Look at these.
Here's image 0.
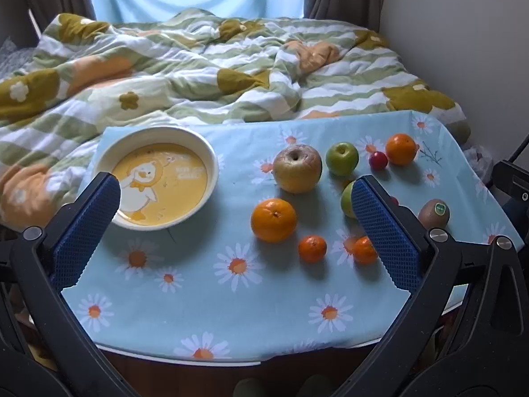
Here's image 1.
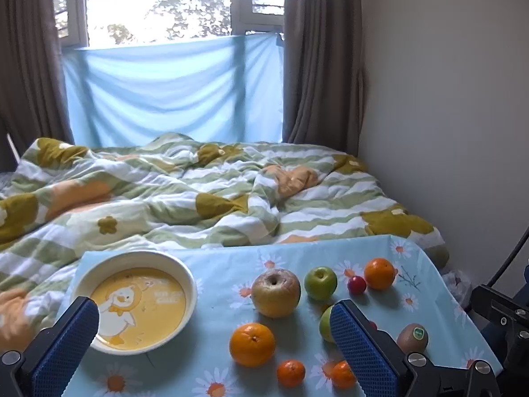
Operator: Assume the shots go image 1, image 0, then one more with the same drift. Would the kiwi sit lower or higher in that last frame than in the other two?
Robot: Higher.
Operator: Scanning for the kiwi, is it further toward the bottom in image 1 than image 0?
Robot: Yes.
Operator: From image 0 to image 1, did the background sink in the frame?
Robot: Yes.
